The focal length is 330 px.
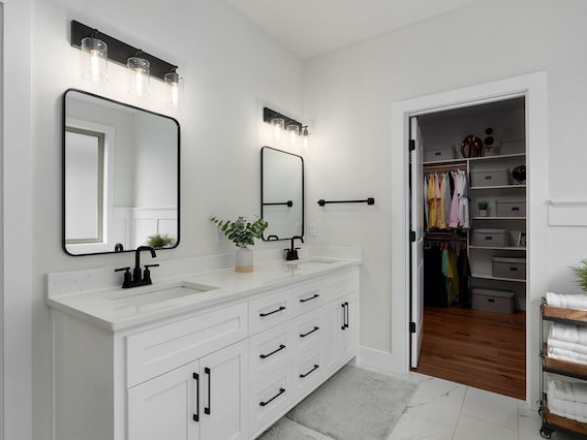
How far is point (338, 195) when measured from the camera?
9.85 ft

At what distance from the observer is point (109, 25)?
168cm

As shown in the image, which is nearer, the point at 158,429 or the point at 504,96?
the point at 158,429

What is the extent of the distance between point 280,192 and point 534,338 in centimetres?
206

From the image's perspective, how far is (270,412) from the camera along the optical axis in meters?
1.86

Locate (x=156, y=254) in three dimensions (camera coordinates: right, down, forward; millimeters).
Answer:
(-774, 195, 1859)

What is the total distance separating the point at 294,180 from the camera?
3034mm

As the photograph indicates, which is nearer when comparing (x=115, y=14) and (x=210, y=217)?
(x=115, y=14)

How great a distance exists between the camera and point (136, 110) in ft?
5.86

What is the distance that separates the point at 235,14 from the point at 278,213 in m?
1.54

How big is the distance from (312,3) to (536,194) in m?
2.00

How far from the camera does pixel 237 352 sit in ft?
5.34

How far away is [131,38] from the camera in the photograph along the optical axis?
5.83 feet

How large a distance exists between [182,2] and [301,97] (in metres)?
1.39

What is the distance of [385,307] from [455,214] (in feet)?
8.17

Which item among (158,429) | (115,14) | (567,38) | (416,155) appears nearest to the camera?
(158,429)

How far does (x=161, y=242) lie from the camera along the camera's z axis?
1.89m

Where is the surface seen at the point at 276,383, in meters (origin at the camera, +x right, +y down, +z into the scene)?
(-0.10, 0.94, 1.91)

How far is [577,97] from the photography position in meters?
2.08

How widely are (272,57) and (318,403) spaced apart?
106 inches

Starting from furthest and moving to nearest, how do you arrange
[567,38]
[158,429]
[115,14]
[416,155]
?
[416,155]
[567,38]
[115,14]
[158,429]

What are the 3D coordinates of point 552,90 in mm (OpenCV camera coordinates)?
(1632, -819, 2144)
